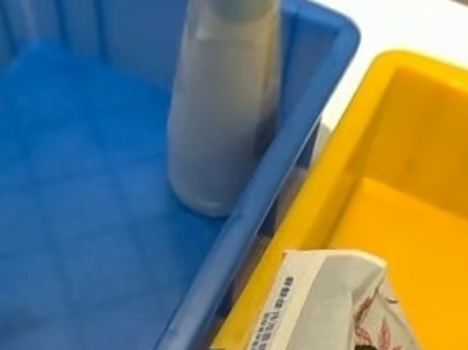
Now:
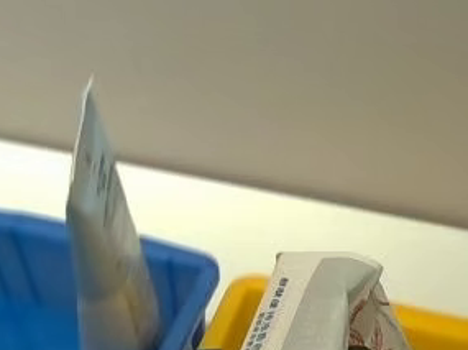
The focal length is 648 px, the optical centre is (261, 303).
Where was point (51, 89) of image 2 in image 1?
out of view
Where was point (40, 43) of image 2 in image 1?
out of view
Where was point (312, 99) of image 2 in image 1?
out of view
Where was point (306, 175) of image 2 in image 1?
out of view
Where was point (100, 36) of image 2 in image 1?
out of view
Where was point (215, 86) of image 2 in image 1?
out of view
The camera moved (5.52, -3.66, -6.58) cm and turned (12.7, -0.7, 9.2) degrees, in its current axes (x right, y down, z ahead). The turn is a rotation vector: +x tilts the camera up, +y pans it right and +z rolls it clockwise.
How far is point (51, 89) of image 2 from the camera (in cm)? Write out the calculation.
Match in image 1: out of view, so can't triangulate
Depth ≈ 52.7 cm
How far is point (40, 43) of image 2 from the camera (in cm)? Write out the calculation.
Match in image 1: out of view, so can't triangulate
Depth ≈ 49.5 cm
